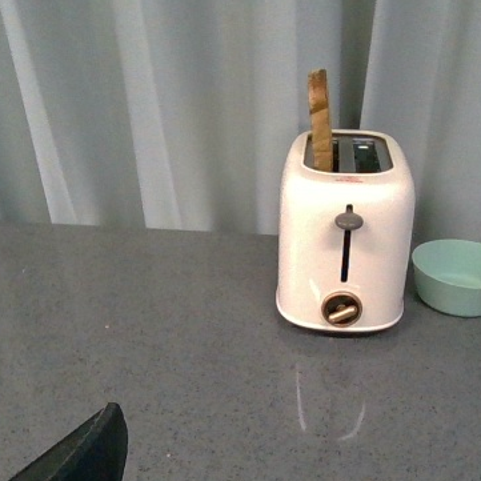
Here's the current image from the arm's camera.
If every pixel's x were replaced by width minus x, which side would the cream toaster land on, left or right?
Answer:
left
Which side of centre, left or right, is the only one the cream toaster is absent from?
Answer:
left
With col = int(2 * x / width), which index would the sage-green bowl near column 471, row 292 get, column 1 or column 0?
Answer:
column 1
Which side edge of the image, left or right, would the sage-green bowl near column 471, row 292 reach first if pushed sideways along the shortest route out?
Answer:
right
